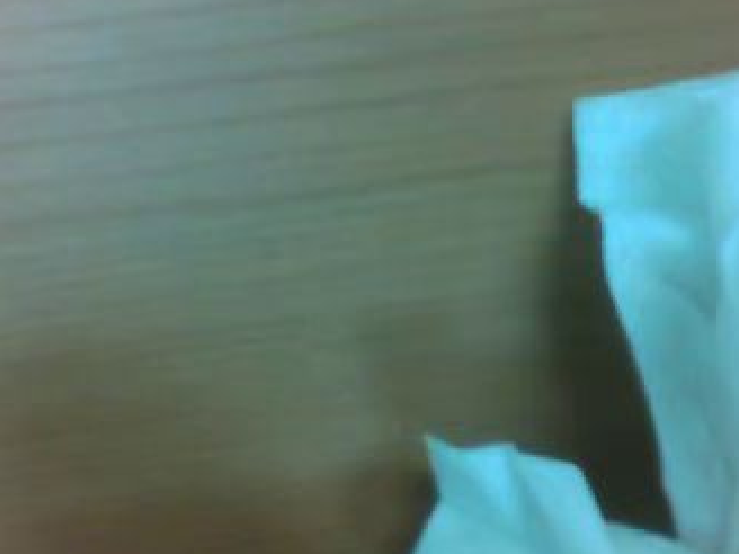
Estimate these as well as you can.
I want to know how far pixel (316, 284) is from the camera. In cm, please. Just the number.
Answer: 11.4
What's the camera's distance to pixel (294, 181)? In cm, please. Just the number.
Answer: 11.3
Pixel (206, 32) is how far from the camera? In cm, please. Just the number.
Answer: 11.1
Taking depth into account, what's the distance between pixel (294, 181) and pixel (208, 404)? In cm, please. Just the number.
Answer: 2.0
